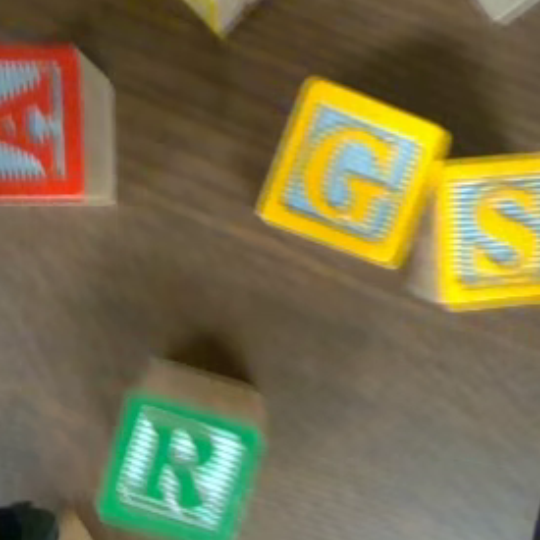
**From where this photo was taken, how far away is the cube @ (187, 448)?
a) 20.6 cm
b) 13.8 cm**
b)

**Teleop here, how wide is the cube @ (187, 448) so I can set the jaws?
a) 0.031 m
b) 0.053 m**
a)

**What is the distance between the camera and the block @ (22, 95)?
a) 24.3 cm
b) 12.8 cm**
b)

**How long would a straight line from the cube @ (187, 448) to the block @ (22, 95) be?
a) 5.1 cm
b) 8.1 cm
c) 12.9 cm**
b)

